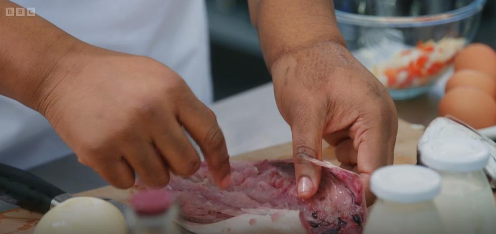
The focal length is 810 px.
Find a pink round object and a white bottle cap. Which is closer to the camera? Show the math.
Pink round object: at (151, 202), depth: about 47.7 cm
White bottle cap: at (455, 154), depth: about 56.7 cm
Depths: 47.7 < 56.7
Answer: pink round object
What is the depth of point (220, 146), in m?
0.763
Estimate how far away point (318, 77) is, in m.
0.831
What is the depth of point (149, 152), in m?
0.721
